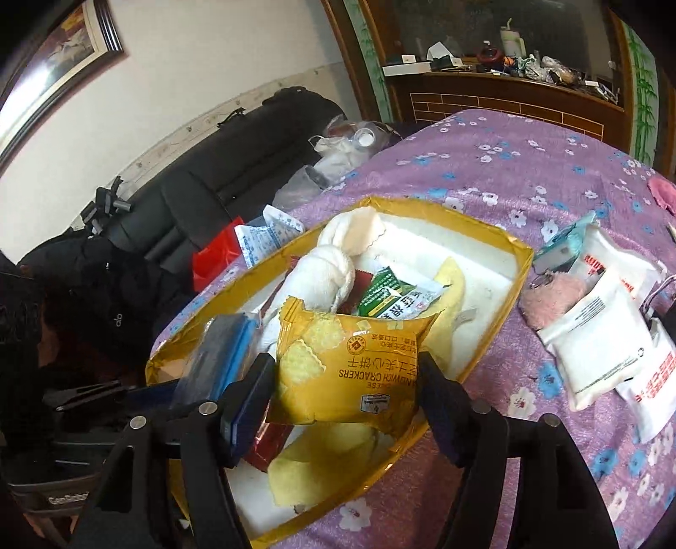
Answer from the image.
Input: Along the viewing direction, how far away is the yellow cracker packet located at x=351, y=372?
[a] 5.7 centimeters
[b] 32.1 centimeters
[c] 18.0 centimeters
[d] 10.1 centimeters
Output: [d]
Input: Along the viewing direction, how far away is the point at x=378, y=267?
[a] 23.6 centimeters
[b] 47.0 centimeters
Output: [a]
Input: Along the viewing direction, how far away is the point at x=415, y=358?
[a] 10.2 centimeters
[b] 18.5 centimeters
Output: [a]
Input: Along the viewing direction, how far away is the point at x=513, y=137?
[a] 9.8 centimeters
[b] 36.5 centimeters
[c] 19.0 centimeters
Output: [b]
Input: Along the viewing direction, how far away is the point at x=430, y=221?
[a] 22.6 centimeters
[b] 37.4 centimeters
Output: [a]
Input: Along the viewing direction, how far away is the point at x=413, y=223?
[a] 24.1 centimeters
[b] 17.1 centimeters
Output: [a]
Input: distance from camera to the point at x=216, y=342?
[a] 14.7 centimeters
[b] 25.4 centimeters
Output: [a]
